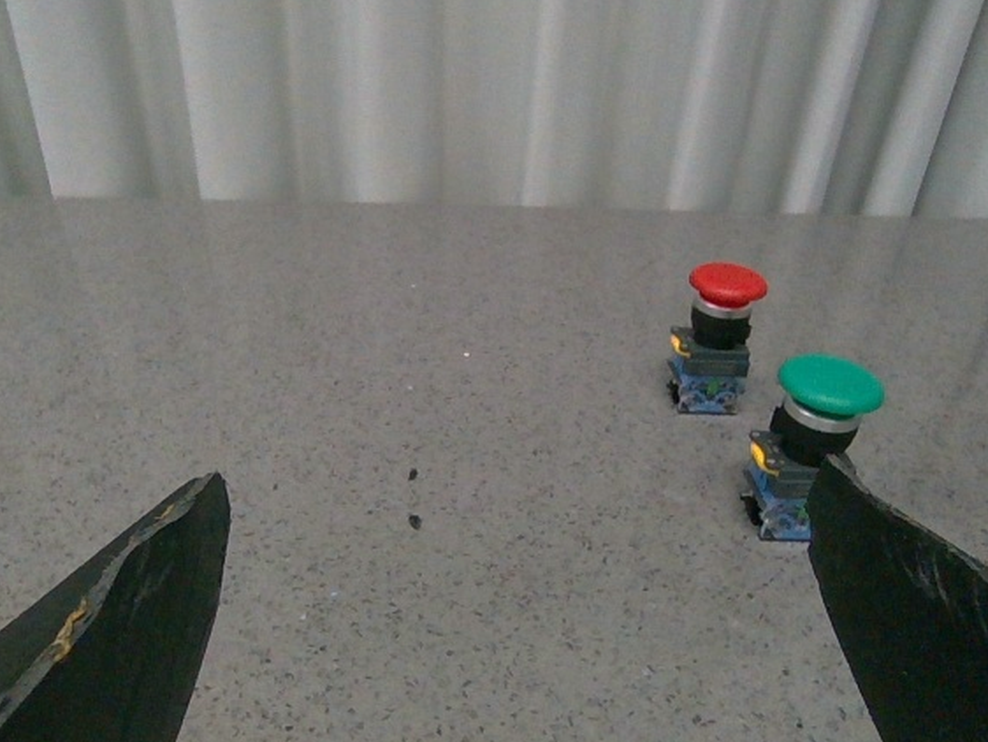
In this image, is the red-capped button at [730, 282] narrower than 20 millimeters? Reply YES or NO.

NO.

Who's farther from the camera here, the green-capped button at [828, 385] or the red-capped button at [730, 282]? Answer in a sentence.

In terms of distance to the camera, between the green-capped button at [828, 385] and the red-capped button at [730, 282] the larger belongs to the red-capped button.

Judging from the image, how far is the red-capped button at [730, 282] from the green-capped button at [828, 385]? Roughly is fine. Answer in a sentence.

The estimated distance from the green-capped button at [828, 385] to the red-capped button at [730, 282] is 4 inches.

